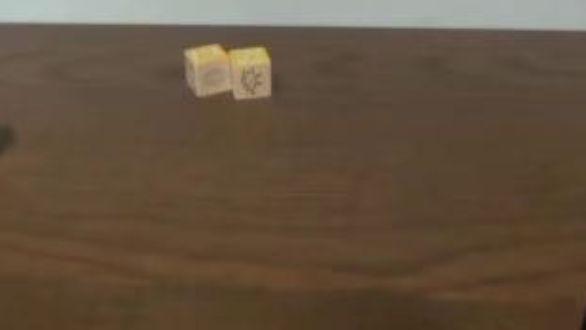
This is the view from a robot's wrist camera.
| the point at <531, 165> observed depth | 41.4 cm |
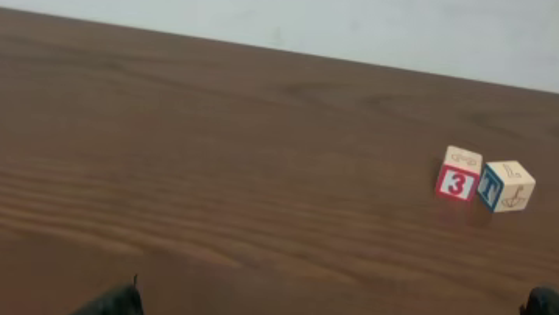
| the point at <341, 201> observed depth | 38.6 cm |
